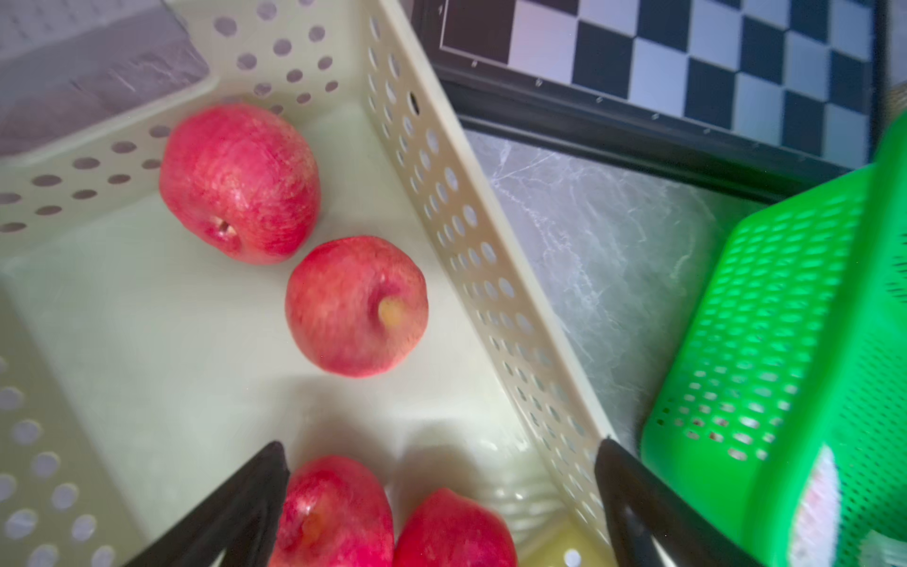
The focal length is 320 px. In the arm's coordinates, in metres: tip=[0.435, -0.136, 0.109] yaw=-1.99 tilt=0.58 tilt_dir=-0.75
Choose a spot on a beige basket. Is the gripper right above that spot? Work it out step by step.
Beige basket: at (156, 371)
Going straight down, the gripper lands at: (412, 386)
Gap right in the image ≈ -0.128 m
Gap up in the image ≈ 0.013 m
Image right, in the arm's axes = (cos(yaw), sin(yaw)) = (cos(-1.99), sin(-1.99)) = (-0.407, -0.913)
Image up, in the arm's axes = (-sin(yaw), cos(yaw)) = (0.913, -0.407)
Move = gap right * image right + gap up * image up = -0.128 * (-0.407, -0.913) + 0.013 * (0.913, -0.407) = (0.064, 0.112) m
Target = tip + move = (0.435, -0.136) + (0.064, 0.112) = (0.499, -0.024) m
Length of the move = sqrt(0.064^2 + 0.112^2) = 0.129 m
Lined up (within 0.02 m)? 0.129 >= 0.02, so no
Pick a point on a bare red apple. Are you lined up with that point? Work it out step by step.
Bare red apple: at (455, 534)
Going straight down, the gripper lands at: (412, 386)
Gap right in the image ≈ 0.014 m
Gap up in the image ≈ -0.052 m
Image right, in the arm's axes = (cos(yaw), sin(yaw)) = (cos(-1.99), sin(-1.99)) = (-0.407, -0.913)
Image up, in the arm's axes = (-sin(yaw), cos(yaw)) = (0.913, -0.407)
Move = gap right * image right + gap up * image up = 0.014 * (-0.407, -0.913) + (-0.052) * (0.913, -0.407) = (-0.053, 0.008) m
Target = tip + move = (0.435, -0.136) + (-0.053, 0.008) = (0.382, -0.128) m
Length of the move = sqrt((-0.053)^2 + 0.008^2) = 0.054 m
Lined up (within 0.02 m)? 0.054 >= 0.02, so no
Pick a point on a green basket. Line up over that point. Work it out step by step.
Green basket: at (785, 381)
Going straight down, the gripper lands at: (412, 386)
Gap right in the image ≈ 0.143 m
Gap up in the image ≈ 0.013 m
Image right, in the arm's axes = (cos(yaw), sin(yaw)) = (cos(-1.99), sin(-1.99)) = (-0.407, -0.913)
Image up, in the arm's axes = (-sin(yaw), cos(yaw)) = (0.913, -0.407)
Move = gap right * image right + gap up * image up = 0.143 * (-0.407, -0.913) + 0.013 * (0.913, -0.407) = (-0.046, -0.136) m
Target = tip + move = (0.435, -0.136) + (-0.046, -0.136) = (0.389, -0.272) m
Length of the move = sqrt((-0.046)^2 + (-0.136)^2) = 0.144 m
Lined up before moving (within 0.02 m)? 0.144 >= 0.02, so no
